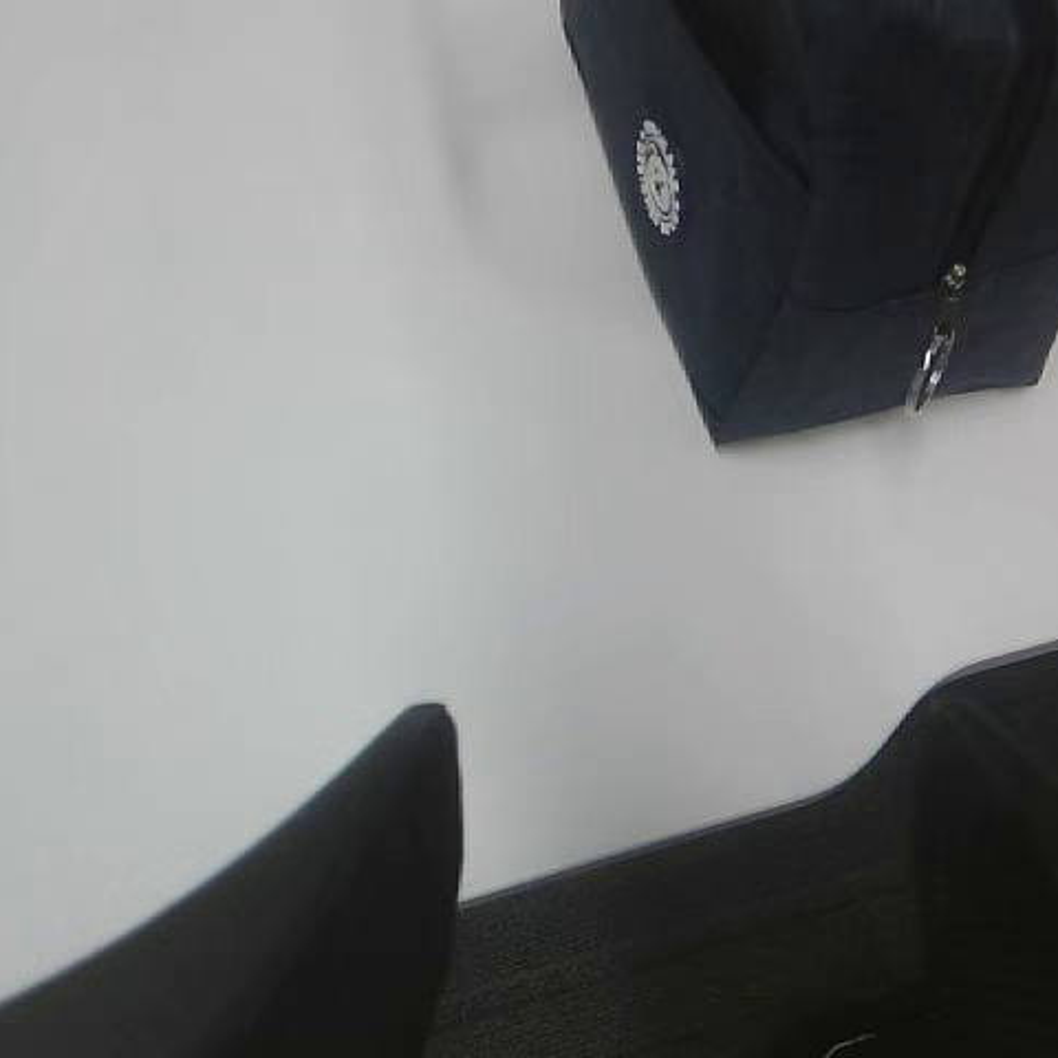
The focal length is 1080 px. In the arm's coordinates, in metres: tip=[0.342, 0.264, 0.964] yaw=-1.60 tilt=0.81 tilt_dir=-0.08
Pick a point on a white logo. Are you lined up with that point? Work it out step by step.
White logo: at (660, 186)
Going straight down, the gripper lands at: (615, 978)
Gap right in the image ≈ 0.001 m
Gap up in the image ≈ 0.205 m
Image right, in the arm's axes = (cos(yaw), sin(yaw)) = (cos(-1.60), sin(-1.60)) = (-0.029, -1.000)
Image up, in the arm's axes = (-sin(yaw), cos(yaw)) = (1.000, -0.029)
Move = gap right × image right + gap up × image up = 0.001 × (-0.029, -1.000) + 0.205 × (1.000, -0.029) = (0.205, -0.007) m
Goal = tip + move = (0.342, 0.264) + (0.205, -0.007) = (0.547, 0.257) m
Distance to move = √(0.205² + (-0.007)²) = 0.205 m
Lined up (within 0.02 m)? 0.205 ≥ 0.02, so no
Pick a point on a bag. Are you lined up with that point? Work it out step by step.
Bag: at (871, 186)
Going straight down, the gripper lands at: (615, 978)
Gap right in the image ≈ 0.048 m
Gap up in the image ≈ 0.148 m
Image right, in the arm's axes = (cos(yaw), sin(yaw)) = (cos(-1.60), sin(-1.60)) = (-0.029, -1.000)
Image up, in the arm's axes = (-sin(yaw), cos(yaw)) = (1.000, -0.029)
Move = gap right × image right + gap up × image up = 0.048 × (-0.029, -1.000) + 0.148 × (1.000, -0.029) = (0.147, -0.052) m
Goal = tip + move = (0.342, 0.264) + (0.147, -0.052) = (0.489, 0.212) m
Distance to move = √(0.147² + (-0.052)²) = 0.156 m
Lined up (within 0.02 m)? 0.156 ≥ 0.02, so no
